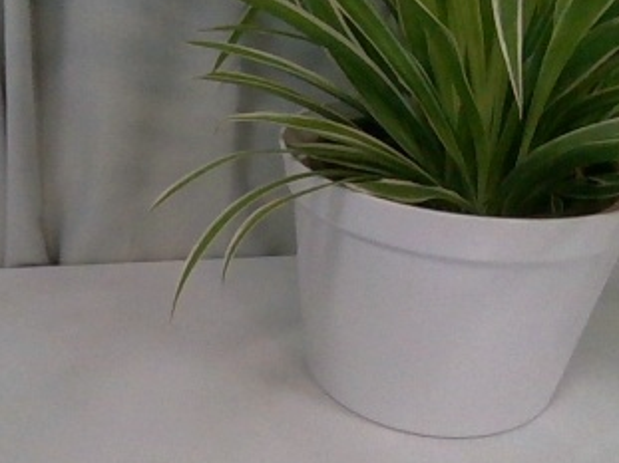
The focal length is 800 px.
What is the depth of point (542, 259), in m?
0.325
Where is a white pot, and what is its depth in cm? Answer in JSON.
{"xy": [456, 301], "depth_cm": 34.4}
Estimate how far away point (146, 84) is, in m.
0.493
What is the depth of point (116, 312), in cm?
50.5
